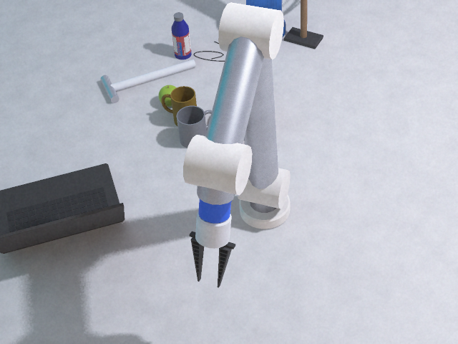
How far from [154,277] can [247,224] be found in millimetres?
283

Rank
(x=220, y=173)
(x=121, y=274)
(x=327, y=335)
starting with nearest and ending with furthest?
(x=220, y=173), (x=327, y=335), (x=121, y=274)

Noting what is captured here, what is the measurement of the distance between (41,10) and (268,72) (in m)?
1.370

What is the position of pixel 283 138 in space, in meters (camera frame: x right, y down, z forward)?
(0.156, -0.095, 2.369)

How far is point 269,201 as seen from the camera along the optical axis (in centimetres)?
207.2

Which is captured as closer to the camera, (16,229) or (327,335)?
(327,335)

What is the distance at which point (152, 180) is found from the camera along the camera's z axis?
2.284 metres

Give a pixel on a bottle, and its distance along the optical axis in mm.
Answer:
[181,37], 2582 mm

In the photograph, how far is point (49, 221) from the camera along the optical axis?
218.4 cm

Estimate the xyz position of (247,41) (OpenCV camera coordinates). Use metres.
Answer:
(0.038, -0.262, 1.673)

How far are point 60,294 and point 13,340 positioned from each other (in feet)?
0.520

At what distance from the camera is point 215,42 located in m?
2.697

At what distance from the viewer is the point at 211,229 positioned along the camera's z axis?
5.557ft

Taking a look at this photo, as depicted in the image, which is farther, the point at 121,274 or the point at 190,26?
the point at 190,26

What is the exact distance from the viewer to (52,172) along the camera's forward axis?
7.634ft

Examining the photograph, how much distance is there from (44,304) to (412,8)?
156.2 centimetres

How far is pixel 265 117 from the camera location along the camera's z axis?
187.0 centimetres

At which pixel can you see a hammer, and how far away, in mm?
(142,79), 2557 mm

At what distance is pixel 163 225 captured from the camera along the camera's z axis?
85.38 inches
